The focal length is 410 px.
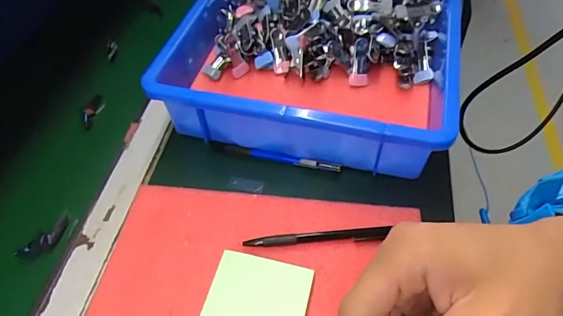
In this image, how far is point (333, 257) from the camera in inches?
13.83

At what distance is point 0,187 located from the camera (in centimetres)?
86.1

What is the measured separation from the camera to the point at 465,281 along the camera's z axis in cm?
18.6

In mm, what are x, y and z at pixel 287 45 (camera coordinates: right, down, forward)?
(7, -130, 478)

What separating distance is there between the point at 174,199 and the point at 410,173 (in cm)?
22.7

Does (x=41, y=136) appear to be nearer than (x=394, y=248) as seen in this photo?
No

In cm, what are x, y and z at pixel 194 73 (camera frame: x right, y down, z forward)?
(-10.5, -10.1, 49.3)

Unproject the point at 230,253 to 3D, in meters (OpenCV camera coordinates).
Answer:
(-0.043, 0.080, 0.344)

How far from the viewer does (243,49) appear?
1.587 ft

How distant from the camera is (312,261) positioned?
1.143ft

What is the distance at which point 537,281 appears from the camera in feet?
0.60

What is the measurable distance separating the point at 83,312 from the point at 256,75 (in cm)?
30.0

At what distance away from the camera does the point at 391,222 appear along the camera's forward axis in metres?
0.36

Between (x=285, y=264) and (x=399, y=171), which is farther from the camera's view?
(x=399, y=171)

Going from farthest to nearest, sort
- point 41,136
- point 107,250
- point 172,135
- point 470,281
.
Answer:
point 41,136, point 172,135, point 107,250, point 470,281

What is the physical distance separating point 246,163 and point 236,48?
14.3cm

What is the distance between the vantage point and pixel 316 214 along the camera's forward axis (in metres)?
0.38

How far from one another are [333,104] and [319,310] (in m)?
0.24

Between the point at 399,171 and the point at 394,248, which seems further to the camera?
the point at 399,171

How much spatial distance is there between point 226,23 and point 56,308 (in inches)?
13.34

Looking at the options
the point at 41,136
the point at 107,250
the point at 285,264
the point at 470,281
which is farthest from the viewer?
the point at 41,136

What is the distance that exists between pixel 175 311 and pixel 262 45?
0.31m

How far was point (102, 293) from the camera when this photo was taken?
13.13 inches
